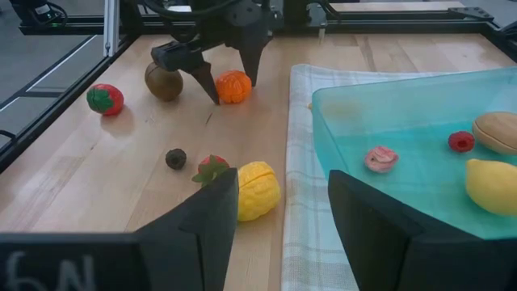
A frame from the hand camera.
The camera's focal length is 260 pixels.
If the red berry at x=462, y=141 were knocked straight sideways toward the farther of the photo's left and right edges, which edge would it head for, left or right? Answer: Left
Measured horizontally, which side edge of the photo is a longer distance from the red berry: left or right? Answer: Left
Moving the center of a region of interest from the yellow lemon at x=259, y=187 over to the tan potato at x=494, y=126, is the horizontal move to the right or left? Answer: Right
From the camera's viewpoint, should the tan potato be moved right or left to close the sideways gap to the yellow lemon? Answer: Left
